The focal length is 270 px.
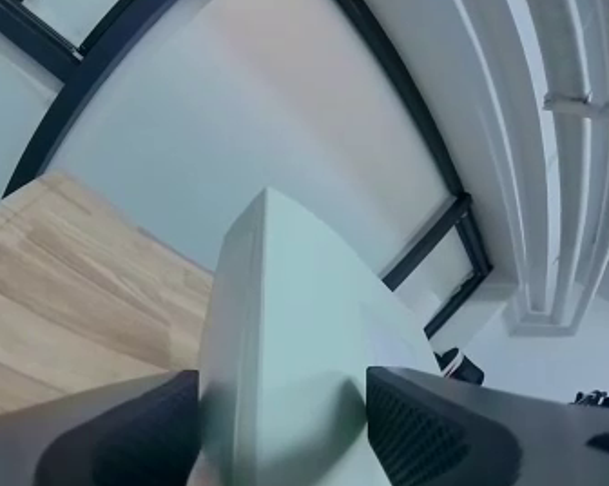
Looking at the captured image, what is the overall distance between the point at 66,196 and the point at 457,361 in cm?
220.8

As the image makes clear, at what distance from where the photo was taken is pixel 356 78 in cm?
99.6

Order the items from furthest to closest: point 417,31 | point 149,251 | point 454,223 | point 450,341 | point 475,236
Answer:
1. point 450,341
2. point 475,236
3. point 454,223
4. point 417,31
5. point 149,251

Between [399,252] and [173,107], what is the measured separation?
1311mm

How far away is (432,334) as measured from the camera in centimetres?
197.9

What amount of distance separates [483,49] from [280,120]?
2.678ft

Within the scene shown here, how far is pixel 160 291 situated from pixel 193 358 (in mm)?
142

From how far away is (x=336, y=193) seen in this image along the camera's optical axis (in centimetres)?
118.6

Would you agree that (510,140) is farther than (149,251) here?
Yes

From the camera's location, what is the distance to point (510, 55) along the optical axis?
75.0 cm

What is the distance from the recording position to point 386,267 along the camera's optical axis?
1.52 m

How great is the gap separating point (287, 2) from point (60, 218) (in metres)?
0.98

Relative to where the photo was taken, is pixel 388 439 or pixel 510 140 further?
pixel 510 140

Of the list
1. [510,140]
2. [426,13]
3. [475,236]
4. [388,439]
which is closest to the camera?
[388,439]

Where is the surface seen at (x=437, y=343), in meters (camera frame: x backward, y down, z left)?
(-1.921, 0.761, -1.017)

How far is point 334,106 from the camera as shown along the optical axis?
3.324ft

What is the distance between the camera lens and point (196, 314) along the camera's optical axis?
0.48m

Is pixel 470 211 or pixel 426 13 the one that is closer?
pixel 426 13

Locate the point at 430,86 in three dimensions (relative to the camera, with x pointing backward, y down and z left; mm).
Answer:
(-997, -645, -528)

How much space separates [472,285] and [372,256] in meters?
1.10

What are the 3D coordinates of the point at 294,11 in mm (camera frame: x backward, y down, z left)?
(-800, -821, 23)

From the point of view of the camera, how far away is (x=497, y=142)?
102.4cm

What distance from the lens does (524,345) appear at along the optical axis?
2.22 meters
